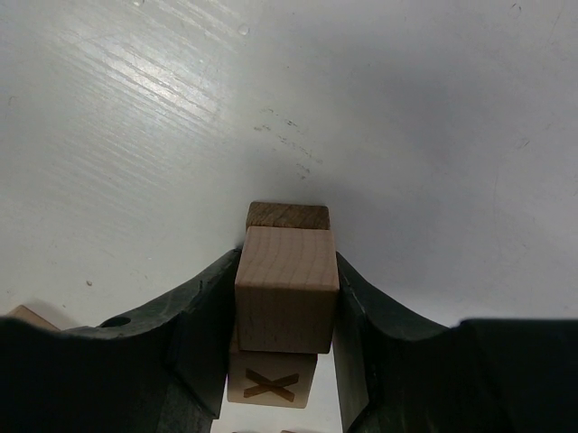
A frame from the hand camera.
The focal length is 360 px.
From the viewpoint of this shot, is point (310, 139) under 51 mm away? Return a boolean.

False

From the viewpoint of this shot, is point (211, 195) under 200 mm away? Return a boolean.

True

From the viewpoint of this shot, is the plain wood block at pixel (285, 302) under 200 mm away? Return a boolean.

True

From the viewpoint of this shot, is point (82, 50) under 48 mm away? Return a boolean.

False

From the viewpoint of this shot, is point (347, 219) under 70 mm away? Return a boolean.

False

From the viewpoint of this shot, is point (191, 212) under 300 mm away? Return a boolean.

True

